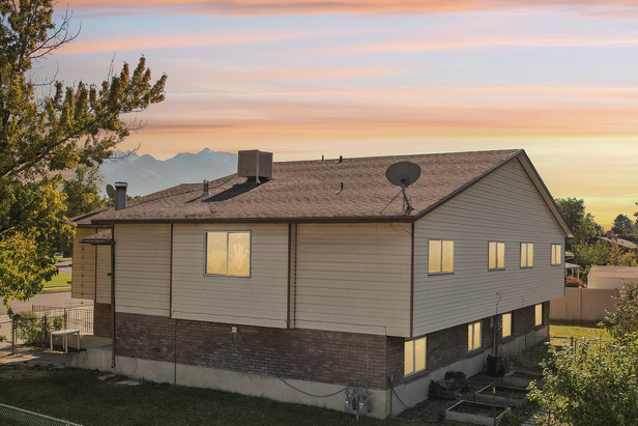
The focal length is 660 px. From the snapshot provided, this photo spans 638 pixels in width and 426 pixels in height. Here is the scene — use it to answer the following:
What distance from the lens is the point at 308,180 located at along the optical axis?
22768mm

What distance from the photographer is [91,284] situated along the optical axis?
25.2m

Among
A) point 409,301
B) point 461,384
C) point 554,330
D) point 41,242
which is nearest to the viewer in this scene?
point 409,301

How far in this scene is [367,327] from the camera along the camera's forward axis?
17.8 metres

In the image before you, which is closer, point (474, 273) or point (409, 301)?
point (409, 301)

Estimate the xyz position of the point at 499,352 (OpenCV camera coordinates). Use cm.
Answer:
(714, 553, 2563)

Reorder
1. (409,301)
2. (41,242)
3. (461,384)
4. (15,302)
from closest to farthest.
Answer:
(409,301), (461,384), (41,242), (15,302)

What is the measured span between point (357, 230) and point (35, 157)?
1264 cm

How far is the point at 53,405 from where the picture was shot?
61.8 ft

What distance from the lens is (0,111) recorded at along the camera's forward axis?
23.4 m

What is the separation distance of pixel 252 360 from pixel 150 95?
11.1m

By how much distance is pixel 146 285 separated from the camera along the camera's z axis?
869 inches

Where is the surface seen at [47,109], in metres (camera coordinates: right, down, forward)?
(-9.49, -3.60, 23.34)

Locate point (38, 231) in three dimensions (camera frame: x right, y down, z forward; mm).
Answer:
(-10138, 694, 23957)

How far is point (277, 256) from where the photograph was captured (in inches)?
753

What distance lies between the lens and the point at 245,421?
17108 millimetres

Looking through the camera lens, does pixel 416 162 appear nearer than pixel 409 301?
No

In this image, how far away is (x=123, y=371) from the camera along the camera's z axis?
2279cm

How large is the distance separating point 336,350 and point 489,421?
4.51 metres

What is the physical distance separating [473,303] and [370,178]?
5312 millimetres

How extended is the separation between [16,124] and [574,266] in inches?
1484

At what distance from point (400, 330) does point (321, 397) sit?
3.16 m
